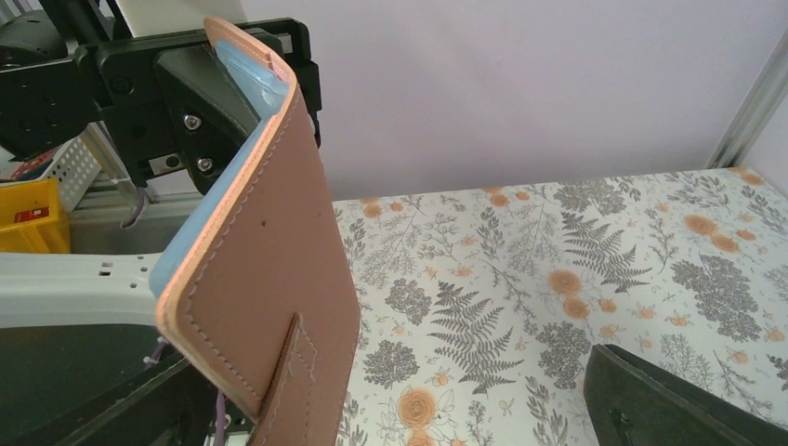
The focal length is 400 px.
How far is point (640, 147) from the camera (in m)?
0.667
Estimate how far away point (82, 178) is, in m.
0.711
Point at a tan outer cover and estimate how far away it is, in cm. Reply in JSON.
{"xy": [258, 307], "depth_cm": 8.6}
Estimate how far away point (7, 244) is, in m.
0.559
